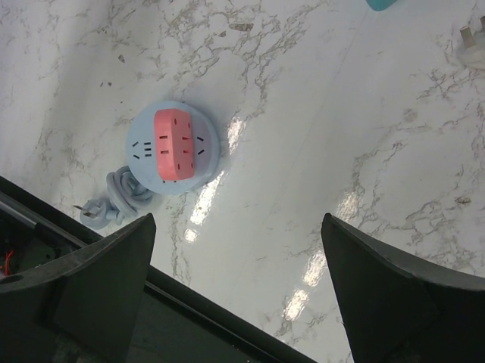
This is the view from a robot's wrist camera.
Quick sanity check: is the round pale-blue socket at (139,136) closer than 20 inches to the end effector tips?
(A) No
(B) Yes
(B)
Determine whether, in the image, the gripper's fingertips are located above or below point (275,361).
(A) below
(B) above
(B)
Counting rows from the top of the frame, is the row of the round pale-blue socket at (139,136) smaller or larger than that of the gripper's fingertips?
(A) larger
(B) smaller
(B)
